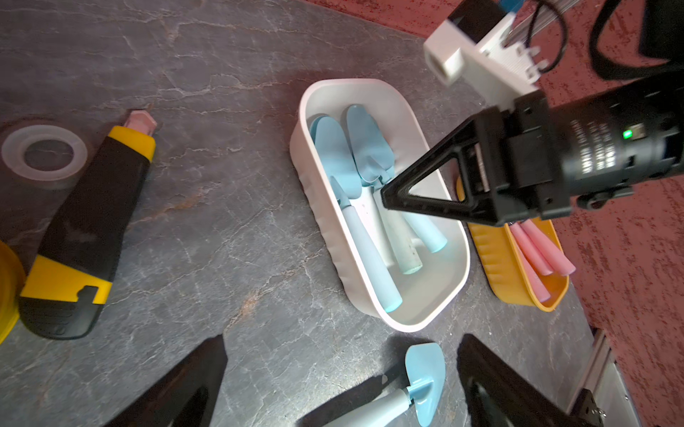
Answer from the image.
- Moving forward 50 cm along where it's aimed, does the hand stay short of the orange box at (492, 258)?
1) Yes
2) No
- 2
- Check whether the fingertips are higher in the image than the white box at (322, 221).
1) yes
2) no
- 2
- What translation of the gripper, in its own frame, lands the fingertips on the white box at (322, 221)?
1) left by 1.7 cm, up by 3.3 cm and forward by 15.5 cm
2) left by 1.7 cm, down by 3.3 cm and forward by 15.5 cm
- 2
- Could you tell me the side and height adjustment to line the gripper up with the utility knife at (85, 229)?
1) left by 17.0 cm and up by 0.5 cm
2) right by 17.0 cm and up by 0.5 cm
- 1
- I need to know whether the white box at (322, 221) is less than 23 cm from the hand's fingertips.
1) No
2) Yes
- 2
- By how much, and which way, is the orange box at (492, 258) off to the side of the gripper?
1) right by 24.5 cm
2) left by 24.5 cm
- 1
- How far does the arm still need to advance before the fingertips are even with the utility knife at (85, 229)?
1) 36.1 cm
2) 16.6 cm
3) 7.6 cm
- 3
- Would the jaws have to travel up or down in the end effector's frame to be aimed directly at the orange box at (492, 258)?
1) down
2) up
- 1
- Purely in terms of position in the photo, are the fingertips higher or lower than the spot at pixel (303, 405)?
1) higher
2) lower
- 1
